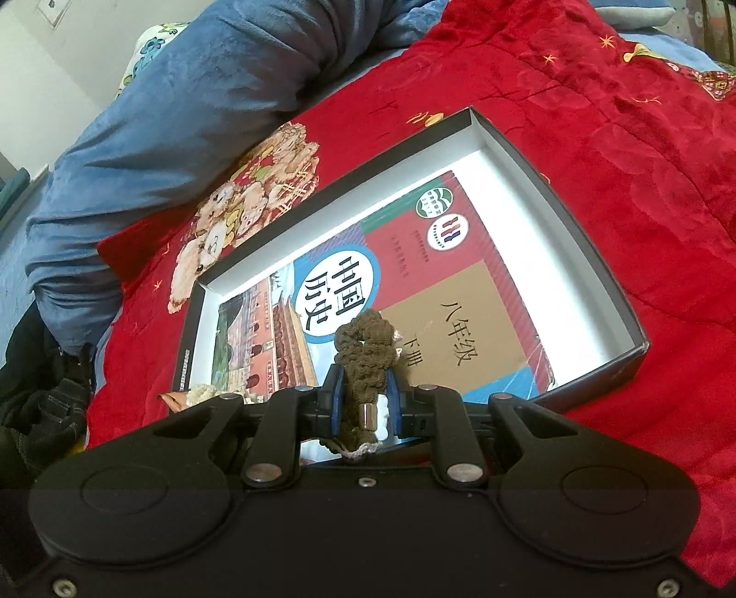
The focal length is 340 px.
1. Along the viewing direction, how far away is the olive-brown scrunchie at pixel 366,350?
a: 8 cm
b: 27 cm
c: 4 cm
d: 14 cm
d
2. What distance is the spot at 623,209 from the camera at?
a: 24 cm
b: 36 cm
c: 11 cm
d: 16 cm
d
3. So how far away from us is the small metal bead at pixel 368,415 in this picture?
a: 12 cm
b: 8 cm
a
4. In this image, which is closer: the spot at 273,151 or the spot at 401,301?
a: the spot at 273,151
b: the spot at 401,301
b
5. Need the closer of the spot at 112,343 and the spot at 235,20 to the camera.
a: the spot at 112,343
b: the spot at 235,20
b
